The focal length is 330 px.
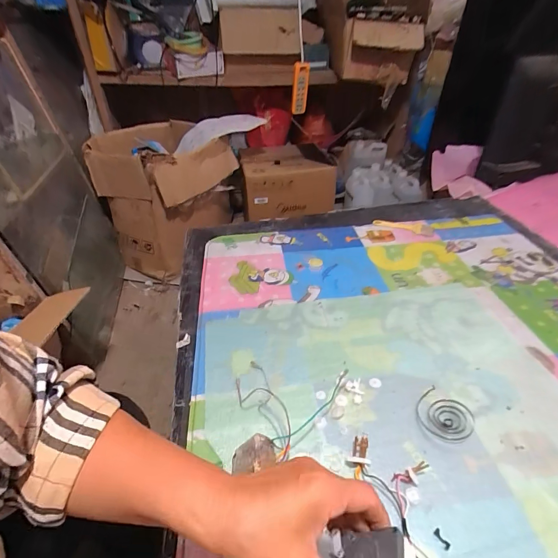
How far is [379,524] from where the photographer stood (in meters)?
0.254

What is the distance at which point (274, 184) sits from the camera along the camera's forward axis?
1.252m

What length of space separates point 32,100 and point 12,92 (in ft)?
0.311

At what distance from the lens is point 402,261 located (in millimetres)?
845

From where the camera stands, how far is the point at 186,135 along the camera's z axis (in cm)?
122.3

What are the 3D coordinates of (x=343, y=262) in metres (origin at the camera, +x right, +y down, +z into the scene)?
(0.167, -0.044, 0.865)

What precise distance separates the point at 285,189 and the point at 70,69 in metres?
0.875

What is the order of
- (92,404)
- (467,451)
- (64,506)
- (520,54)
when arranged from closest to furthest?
1. (64,506)
2. (92,404)
3. (467,451)
4. (520,54)

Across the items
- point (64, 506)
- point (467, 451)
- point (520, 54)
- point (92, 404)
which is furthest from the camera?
point (520, 54)

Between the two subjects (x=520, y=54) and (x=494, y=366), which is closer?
(x=494, y=366)

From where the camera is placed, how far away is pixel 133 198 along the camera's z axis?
3.480ft

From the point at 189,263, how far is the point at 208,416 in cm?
46.2

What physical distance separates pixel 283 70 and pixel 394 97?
0.508 meters

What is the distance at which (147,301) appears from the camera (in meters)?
1.170

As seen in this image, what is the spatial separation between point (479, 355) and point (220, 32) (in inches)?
49.05

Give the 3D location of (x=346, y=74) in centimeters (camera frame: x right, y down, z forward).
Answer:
(28.9, -88.1, 142.9)

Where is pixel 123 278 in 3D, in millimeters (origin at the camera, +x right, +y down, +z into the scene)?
(-583, -1, 1243)

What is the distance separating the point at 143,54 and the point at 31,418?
130.6 centimetres

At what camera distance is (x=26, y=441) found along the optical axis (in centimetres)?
25.5

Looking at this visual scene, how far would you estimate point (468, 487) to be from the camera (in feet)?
1.450

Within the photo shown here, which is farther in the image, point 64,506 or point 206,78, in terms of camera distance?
point 206,78

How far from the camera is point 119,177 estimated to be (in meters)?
1.035

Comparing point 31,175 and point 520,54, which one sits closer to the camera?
point 31,175
